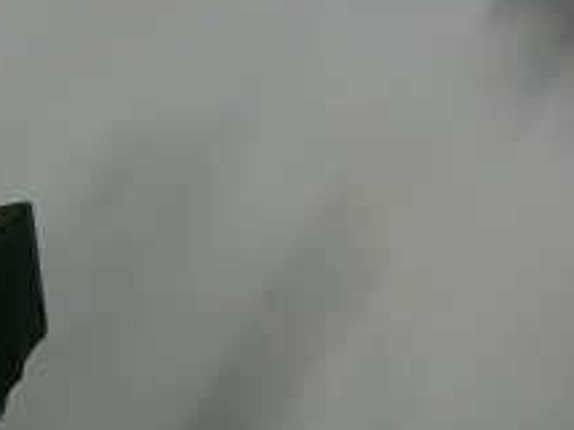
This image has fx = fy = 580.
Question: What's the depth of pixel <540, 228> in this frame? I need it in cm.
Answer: Roughly 26.9 cm

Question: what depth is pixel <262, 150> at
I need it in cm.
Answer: Roughly 27.3 cm

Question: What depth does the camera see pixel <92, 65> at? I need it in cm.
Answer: Roughly 28.6 cm

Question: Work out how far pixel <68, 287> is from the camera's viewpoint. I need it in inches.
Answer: Roughly 9.5 in

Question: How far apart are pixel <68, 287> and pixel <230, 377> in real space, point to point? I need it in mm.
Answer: Roughly 78 mm

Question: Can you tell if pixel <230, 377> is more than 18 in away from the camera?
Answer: No

